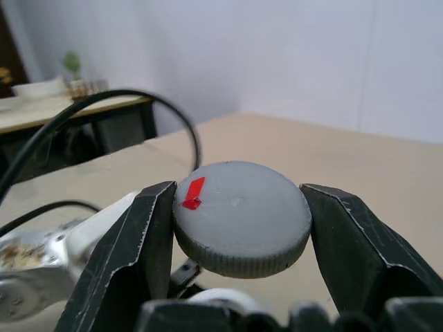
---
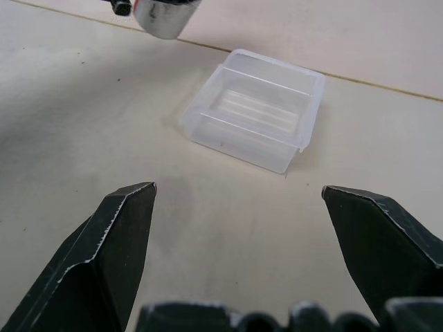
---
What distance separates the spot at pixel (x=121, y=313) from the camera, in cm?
6.6
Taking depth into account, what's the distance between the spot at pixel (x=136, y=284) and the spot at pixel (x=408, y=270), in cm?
7.0
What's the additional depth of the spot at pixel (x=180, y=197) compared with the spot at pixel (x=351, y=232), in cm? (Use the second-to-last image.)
2.9
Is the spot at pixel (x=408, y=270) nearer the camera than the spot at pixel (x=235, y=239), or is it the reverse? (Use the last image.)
spot at pixel (x=408, y=270)
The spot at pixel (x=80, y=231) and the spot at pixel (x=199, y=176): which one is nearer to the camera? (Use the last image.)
spot at pixel (x=80, y=231)
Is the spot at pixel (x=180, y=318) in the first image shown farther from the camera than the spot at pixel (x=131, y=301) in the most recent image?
No
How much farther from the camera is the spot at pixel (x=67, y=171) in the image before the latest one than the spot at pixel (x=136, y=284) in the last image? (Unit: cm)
56.1
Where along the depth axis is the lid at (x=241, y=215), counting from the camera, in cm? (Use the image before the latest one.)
8.8
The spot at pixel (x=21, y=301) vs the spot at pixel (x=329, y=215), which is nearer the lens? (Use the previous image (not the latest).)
spot at pixel (x=329, y=215)
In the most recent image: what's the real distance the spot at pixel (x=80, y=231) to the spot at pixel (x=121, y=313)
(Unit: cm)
2.3
